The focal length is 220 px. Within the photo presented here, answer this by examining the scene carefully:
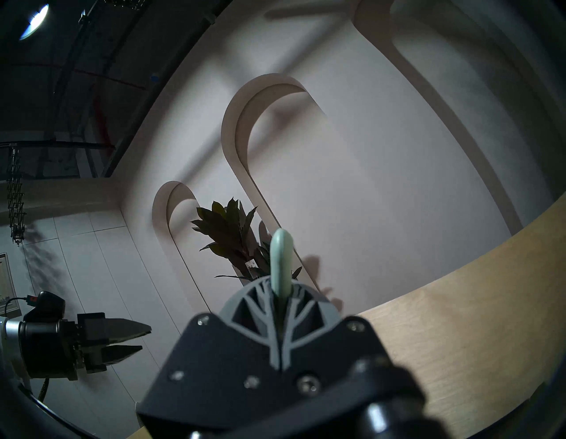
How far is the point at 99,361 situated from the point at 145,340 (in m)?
2.242

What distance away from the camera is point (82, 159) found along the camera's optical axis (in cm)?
311.8

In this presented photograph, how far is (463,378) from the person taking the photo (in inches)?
6.20

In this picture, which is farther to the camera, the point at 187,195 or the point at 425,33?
the point at 187,195

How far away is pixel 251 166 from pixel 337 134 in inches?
30.34

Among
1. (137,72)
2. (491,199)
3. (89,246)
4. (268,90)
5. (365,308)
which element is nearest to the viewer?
(491,199)

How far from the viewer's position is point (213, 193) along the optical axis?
1829mm

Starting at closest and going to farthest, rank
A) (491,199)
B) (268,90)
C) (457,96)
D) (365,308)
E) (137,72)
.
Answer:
(491,199) < (457,96) < (365,308) < (268,90) < (137,72)

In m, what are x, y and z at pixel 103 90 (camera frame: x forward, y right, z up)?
(2.695, -2.690, 1.982)

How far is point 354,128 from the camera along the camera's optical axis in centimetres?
127.3

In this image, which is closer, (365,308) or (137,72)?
(365,308)

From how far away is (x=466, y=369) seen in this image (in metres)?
0.164

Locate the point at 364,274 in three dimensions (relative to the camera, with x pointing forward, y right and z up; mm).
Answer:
(1514, 609, -389)

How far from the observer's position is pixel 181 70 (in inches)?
72.92

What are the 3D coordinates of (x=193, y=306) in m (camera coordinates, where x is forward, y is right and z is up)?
(2.204, -0.922, -0.919)

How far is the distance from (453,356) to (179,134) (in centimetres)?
229.5

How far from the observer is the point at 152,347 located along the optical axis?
1942mm

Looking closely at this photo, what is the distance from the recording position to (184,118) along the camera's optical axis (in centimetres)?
189.6

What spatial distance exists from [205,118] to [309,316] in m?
2.032

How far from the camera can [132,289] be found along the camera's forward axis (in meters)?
2.133

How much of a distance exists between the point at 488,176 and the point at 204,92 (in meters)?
2.198

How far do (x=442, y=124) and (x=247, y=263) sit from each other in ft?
4.816
